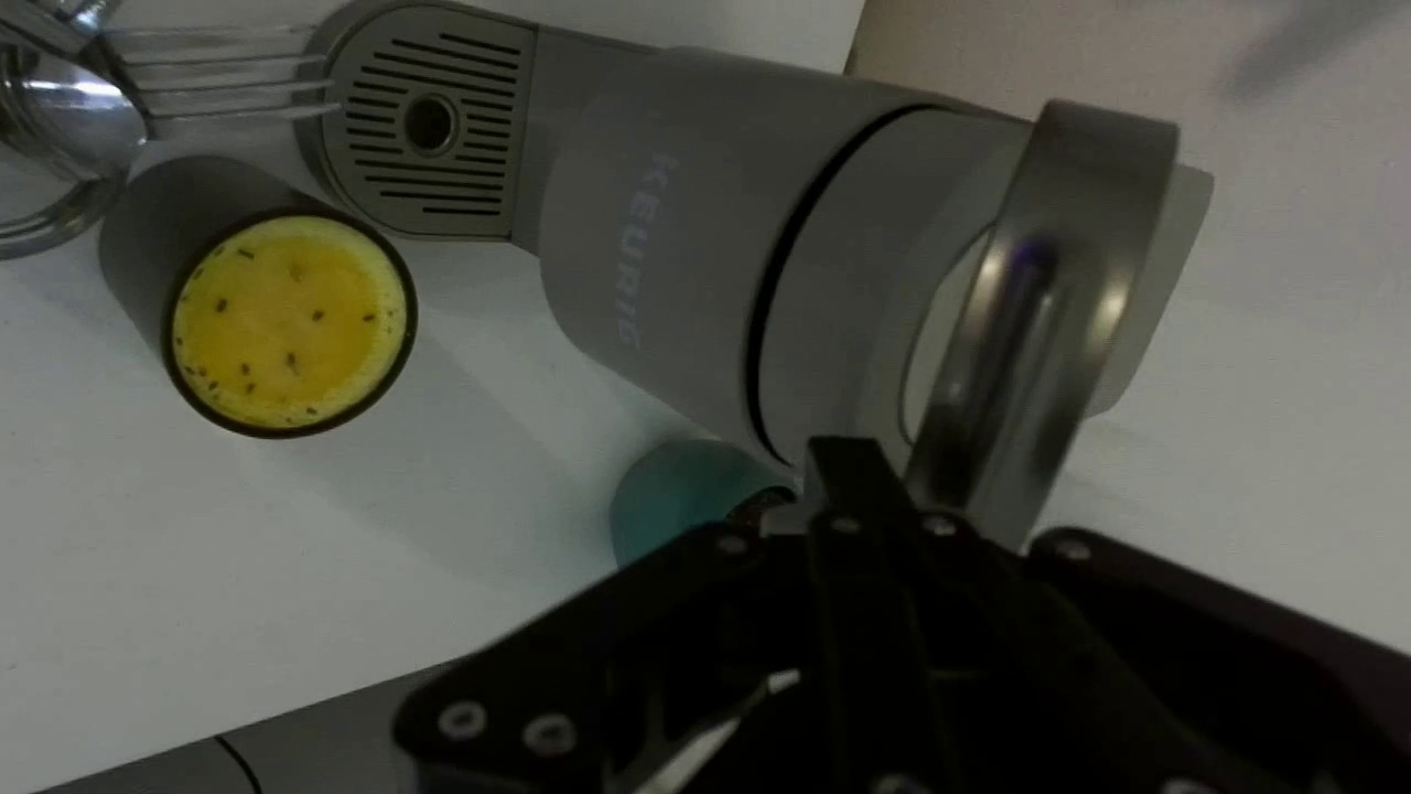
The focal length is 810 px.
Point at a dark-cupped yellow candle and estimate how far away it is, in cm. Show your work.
Pixel: (291, 301)
Edge pixels: (256, 225), (322, 423)
Size in pixels = √((322 − 256)² + (423 − 225)²) = 209 px
Real size ≈ 8.2 cm
Distance from the camera = focal length × real size ÷ size in pixels = 810 × 8.2 ÷ 209 = 31.8 cm
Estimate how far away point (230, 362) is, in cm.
29.2
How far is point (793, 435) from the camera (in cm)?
20.6
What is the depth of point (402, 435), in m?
0.47
